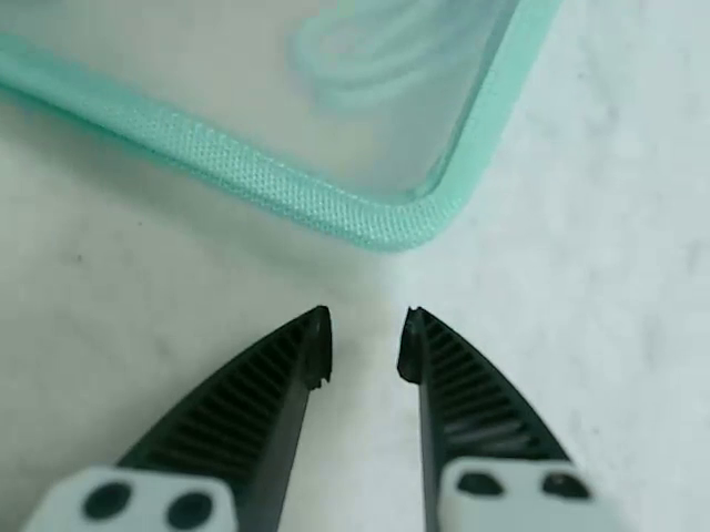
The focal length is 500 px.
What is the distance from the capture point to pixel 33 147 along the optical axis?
6.31 inches

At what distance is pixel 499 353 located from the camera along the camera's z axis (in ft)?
0.576

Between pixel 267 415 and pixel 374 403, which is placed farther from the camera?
pixel 374 403

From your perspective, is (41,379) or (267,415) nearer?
(267,415)

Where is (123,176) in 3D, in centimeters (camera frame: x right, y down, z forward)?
(-7.2, -2.6, 16.2)

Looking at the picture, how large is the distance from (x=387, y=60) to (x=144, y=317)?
0.389 ft

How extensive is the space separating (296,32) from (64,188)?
0.092 meters

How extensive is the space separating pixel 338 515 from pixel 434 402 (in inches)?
3.31

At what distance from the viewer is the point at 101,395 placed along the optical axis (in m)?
0.157

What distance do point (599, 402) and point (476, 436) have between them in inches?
4.39

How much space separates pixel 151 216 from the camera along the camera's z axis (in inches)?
6.40

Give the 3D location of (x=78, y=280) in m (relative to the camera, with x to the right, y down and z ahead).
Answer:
(-0.085, 0.007, 0.159)

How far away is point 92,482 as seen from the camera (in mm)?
80

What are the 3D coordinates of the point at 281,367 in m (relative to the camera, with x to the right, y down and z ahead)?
(-0.016, 0.026, 0.118)

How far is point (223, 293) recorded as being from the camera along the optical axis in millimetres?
163

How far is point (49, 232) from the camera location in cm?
15.9

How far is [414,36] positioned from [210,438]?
0.147m

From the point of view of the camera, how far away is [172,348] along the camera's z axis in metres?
0.160

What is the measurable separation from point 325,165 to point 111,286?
0.080 metres

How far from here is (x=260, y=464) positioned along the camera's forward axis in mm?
91
